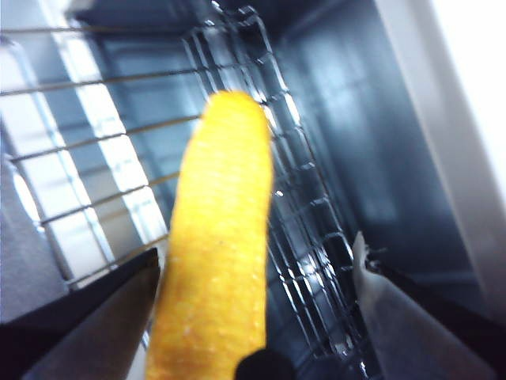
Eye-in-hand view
<question>sideways offset the corn seen at x=209, y=317 vs gripper</question>
<answer>15 millimetres left, more or less.</answer>
<question>I'd like to know the vertical offset, gripper frame, from my fingers' line to the corn seen at x=209, y=317.</question>
<answer>Move 4 millimetres down.</answer>
